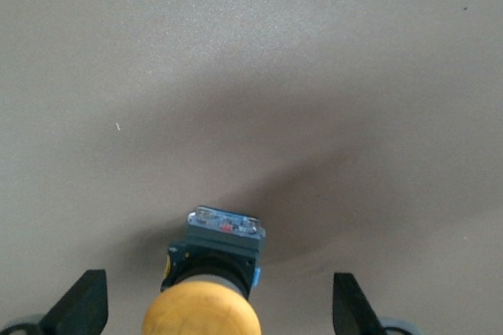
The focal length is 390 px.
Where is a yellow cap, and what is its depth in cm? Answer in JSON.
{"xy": [201, 327], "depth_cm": 12.0}
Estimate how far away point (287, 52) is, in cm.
18.1
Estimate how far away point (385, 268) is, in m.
0.20
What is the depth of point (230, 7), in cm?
17.8
